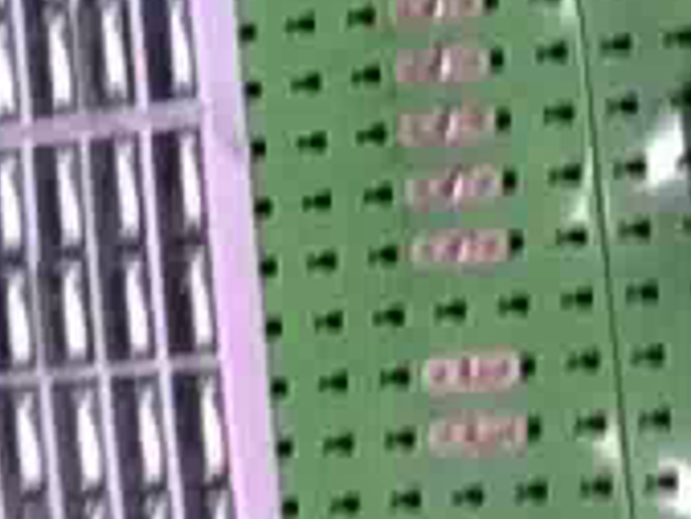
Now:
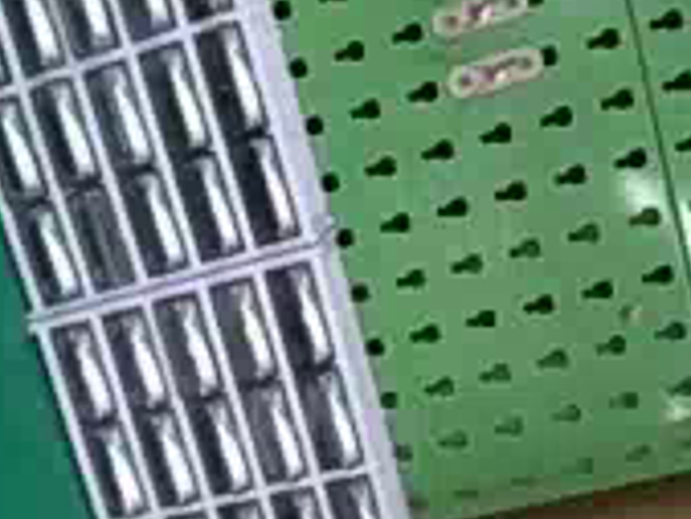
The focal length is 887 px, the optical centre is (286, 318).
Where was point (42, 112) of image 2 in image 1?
[1, 412]
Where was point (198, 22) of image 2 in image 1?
[179, 360]
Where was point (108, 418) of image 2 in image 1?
out of view
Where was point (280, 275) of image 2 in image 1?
out of view
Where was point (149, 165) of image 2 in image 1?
[98, 491]
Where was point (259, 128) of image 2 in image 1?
[218, 479]
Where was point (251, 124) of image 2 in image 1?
[211, 474]
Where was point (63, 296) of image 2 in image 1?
out of view
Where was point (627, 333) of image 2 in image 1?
out of view
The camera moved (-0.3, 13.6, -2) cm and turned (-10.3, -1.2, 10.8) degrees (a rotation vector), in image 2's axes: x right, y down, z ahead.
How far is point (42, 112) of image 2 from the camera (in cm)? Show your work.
Match in image 1: (1, 412)
Lens distortion: small
Corrected for the turn = (1, 412) rotated by (10.3, 1.2, -10.8) degrees = (31, 302)
Parallax in y = 302 − 112 = 190 px
Pixels from centre = 302 − 318 = -16 px
Depth = (focal length × move down − pixels from centre × move ahead) ÷ parallax = (887 × 13.6 − (-16) × (-2)) ÷ 190 = (12063.2 − 32) ÷ 190 = 12031.2 ÷ 190 = 63.3 cm
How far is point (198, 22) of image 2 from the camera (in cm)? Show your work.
Match in image 1: (179, 360)
Lens distortion: small
Corrected for the turn = (179, 360) rotated by (10.3, 1.2, -10.8) degrees = (192, 219)
Parallax in y = 219 − 22 = 197 px
Pixels from centre = 219 − 318 = -99 px
Depth = (focal length × move down − pixels from centre × move ahead) ÷ parallax = (887 × 13.6 − (-99) × (-2)) ÷ 197 = (12063.2 − 198) ÷ 197 = 11865.2 ÷ 197 = 60.2 cm
